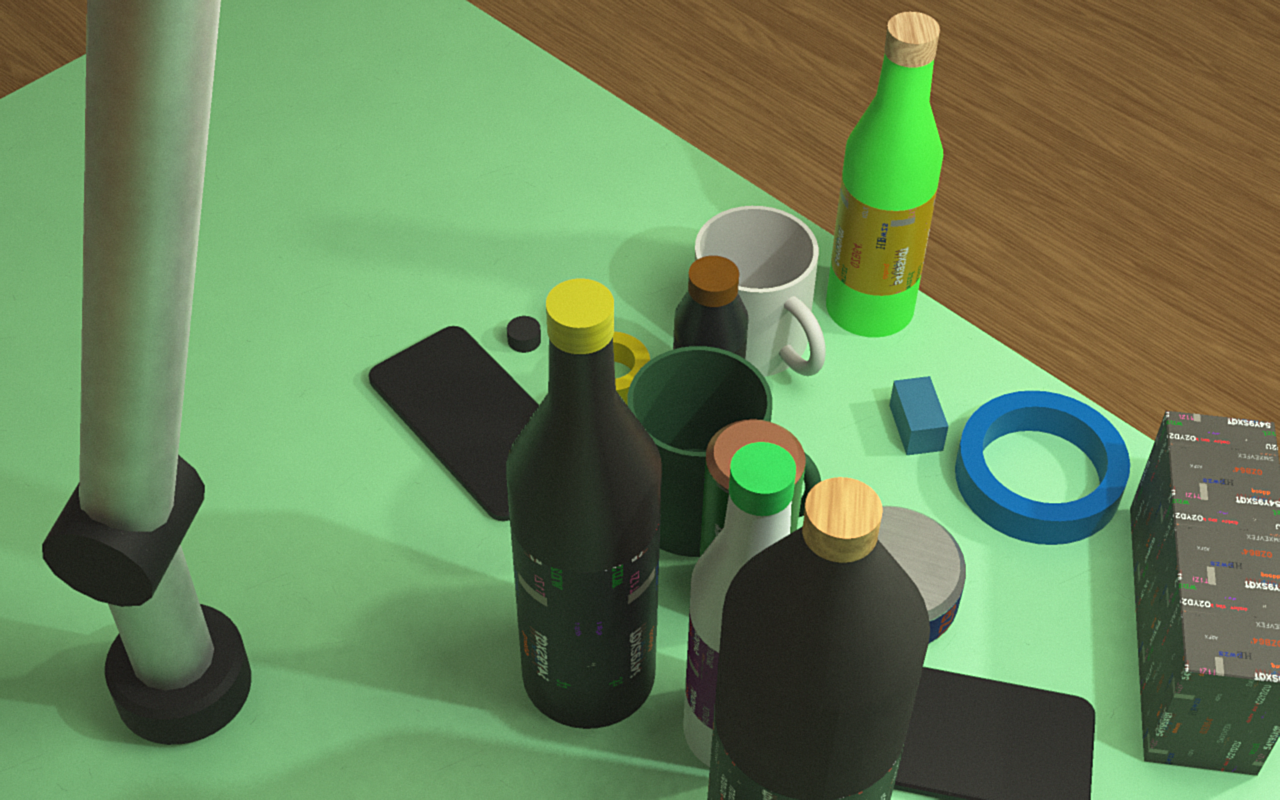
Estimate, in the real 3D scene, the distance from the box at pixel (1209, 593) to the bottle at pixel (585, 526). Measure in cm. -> About 34 cm.
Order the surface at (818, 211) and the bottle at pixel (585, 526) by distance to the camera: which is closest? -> The bottle at pixel (585, 526).
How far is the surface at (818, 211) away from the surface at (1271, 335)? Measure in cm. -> About 57 cm.
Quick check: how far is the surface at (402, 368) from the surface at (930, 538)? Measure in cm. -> About 36 cm.
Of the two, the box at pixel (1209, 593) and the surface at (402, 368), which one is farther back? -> The surface at (402, 368).
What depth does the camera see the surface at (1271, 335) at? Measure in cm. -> About 210 cm.
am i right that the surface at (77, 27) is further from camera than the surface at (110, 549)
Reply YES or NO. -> YES.
